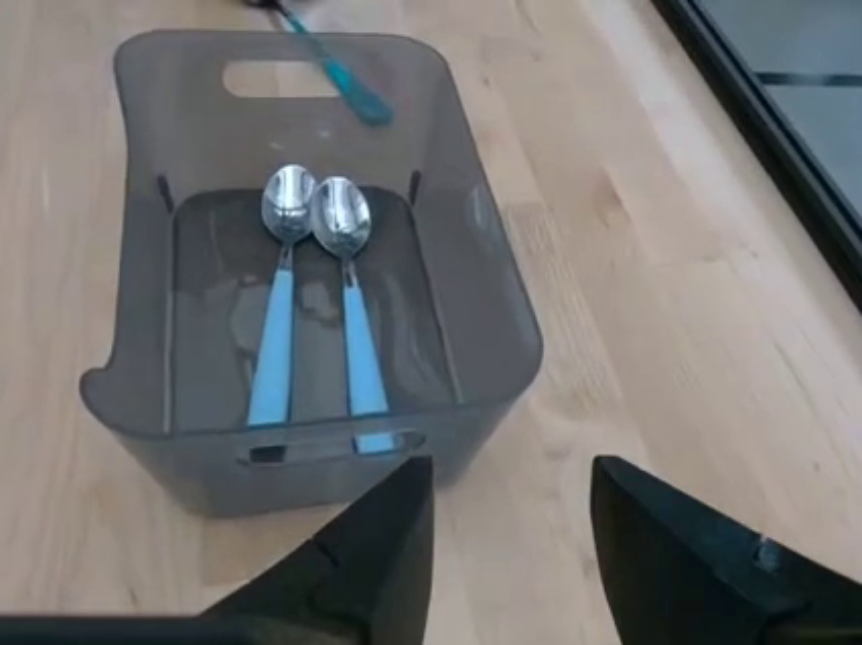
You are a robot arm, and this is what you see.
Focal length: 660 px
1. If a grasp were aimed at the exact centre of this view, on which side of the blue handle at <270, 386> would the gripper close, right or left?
right
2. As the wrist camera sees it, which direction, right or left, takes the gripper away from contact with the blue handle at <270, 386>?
right
